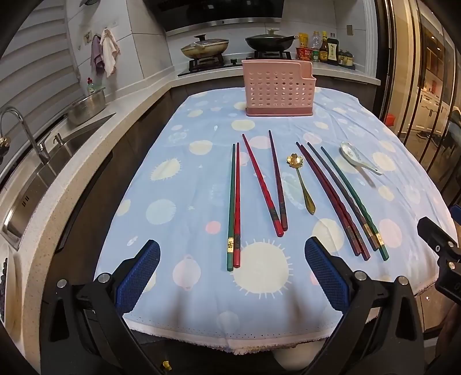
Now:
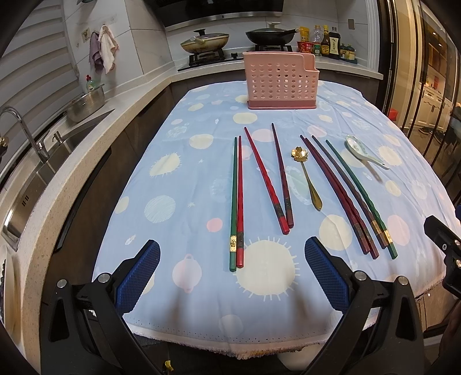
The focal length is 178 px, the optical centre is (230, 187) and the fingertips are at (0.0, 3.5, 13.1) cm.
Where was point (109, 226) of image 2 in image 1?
[110, 228]
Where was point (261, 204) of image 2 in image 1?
[257, 208]
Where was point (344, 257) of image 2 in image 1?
[342, 258]
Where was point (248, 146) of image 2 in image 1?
[245, 153]
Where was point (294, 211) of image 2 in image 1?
[289, 215]
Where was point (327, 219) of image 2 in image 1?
[320, 222]
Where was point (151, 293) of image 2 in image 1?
[152, 292]
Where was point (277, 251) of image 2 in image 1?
[271, 253]
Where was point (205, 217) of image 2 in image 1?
[203, 220]
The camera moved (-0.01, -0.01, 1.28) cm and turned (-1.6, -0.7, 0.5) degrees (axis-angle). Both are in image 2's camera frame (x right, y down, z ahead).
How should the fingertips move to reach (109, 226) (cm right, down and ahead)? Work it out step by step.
Same point in image 1: (110, 228)
Lens distortion: too large to triangulate
Depth: about 22.6 cm
Right of the camera: about -19.0 cm
Down from the camera: about 6.1 cm
From the fingertips = (right, down, depth) - fingertips = (-19.0, 6.1, 22.6) - (0.0, 3.5, 13.1) = (-19.0, 2.6, 9.5) cm
Between the fingers? no
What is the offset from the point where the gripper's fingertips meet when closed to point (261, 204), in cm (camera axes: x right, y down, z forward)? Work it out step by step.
Same point in image 1: (257, 208)
Lens distortion: small
With the camera's turn undone = (257, 208) rotated by (1.6, 0.7, -0.5) degrees = (259, 203)
Shift in x = 259 - 261 = -2 px, too small to triangulate
Depth: about 22.0 cm
Right of the camera = (x - centre x) * depth / focal length = (261 - 230) * 22.0 / 178 = 3.8 cm
Down from the camera = (y - centre y) * depth / focal length = (204 - 187) * 22.0 / 178 = 2.1 cm
From the fingertips = (right, down, depth) - fingertips = (3.8, 2.1, 22.0) - (0.0, 3.5, 13.1) = (3.8, -1.4, 8.9) cm
Between the fingers? no
